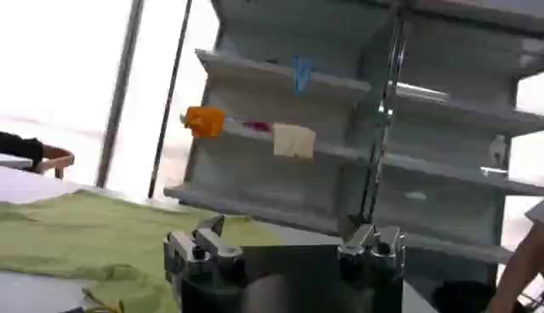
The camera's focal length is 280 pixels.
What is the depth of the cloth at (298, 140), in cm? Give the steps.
True span ≈ 19.4 cm
Endpoints: (273, 138), (314, 142)
Span in pixels = √((314 - 273)² + (142 - 138)²) = 41 px
Distance from the camera = focal length × true span / span in pixels = 280 × 19.4 / 41 = 132.5 cm
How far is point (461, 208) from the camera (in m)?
1.686
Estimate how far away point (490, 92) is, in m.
1.515
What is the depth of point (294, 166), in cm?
170.1
